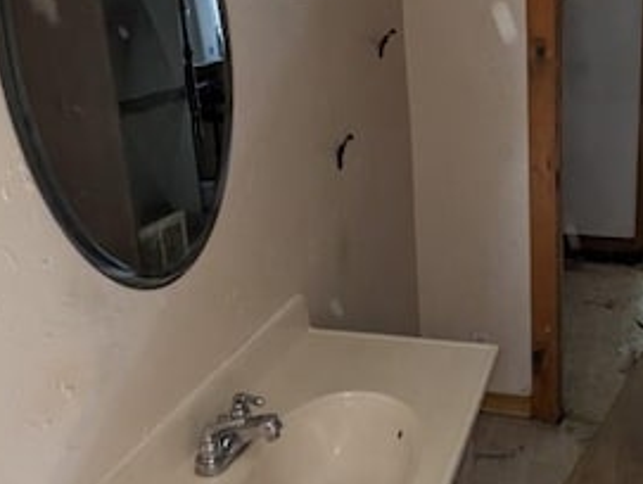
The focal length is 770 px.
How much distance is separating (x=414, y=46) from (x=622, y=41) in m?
1.69

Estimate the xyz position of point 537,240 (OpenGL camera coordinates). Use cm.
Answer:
(70, 0, -241)

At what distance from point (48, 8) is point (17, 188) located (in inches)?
9.2

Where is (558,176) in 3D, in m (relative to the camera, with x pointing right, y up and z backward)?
(0.75, 0.21, -2.34)

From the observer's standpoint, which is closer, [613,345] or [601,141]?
[613,345]

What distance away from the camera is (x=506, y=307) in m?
2.56

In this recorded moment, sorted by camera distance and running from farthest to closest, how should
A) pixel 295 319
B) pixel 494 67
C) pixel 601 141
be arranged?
pixel 601 141 → pixel 494 67 → pixel 295 319

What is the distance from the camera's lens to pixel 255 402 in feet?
4.63

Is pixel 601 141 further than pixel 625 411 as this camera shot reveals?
Yes

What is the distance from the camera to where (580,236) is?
3.92m

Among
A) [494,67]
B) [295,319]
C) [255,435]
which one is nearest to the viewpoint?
[255,435]

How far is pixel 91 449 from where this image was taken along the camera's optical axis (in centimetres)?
118

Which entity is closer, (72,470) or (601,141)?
(72,470)

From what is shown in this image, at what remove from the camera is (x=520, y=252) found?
246 cm

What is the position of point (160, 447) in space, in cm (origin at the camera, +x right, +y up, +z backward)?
(-24, -32, -130)

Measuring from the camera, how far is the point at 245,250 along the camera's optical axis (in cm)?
152

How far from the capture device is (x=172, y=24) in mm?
1292

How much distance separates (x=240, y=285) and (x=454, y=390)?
0.45m

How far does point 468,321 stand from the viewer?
8.58ft

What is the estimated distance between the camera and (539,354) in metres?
2.56

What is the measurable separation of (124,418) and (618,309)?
8.85 ft

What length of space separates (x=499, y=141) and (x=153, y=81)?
1.36 metres

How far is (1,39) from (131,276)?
1.27ft
